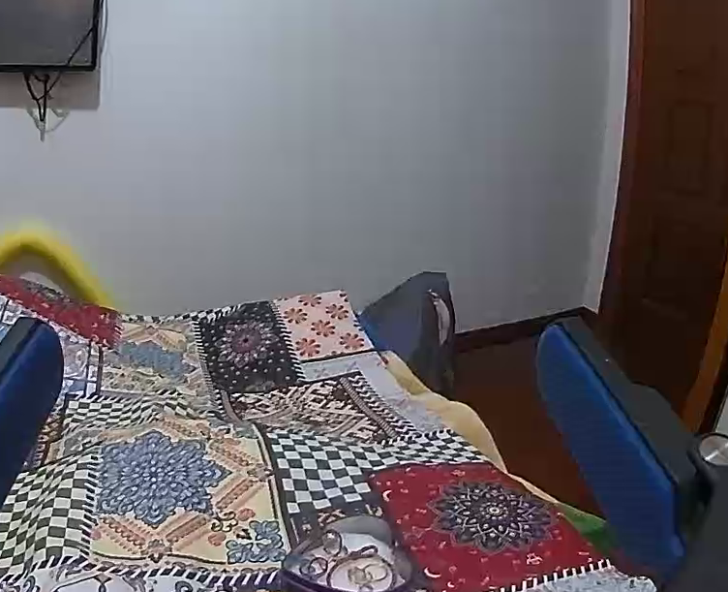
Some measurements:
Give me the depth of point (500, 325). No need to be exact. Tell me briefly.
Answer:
The range from the camera to point (500, 325) is 7 ft.
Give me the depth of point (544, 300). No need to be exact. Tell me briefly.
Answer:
The range from the camera to point (544, 300) is 8 ft.
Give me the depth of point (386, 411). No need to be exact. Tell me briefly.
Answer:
The range from the camera to point (386, 411) is 3 ft.
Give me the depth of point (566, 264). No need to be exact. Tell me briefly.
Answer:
The range from the camera to point (566, 264) is 8 ft.
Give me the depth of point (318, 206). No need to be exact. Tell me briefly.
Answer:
The range from the camera to point (318, 206) is 6 ft.
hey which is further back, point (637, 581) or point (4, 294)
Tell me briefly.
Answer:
Between point (637, 581) and point (4, 294), the object deeper in the scene is point (4, 294).
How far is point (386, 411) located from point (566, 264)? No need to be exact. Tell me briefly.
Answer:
Point (386, 411) and point (566, 264) sit about 6 ft from each other.
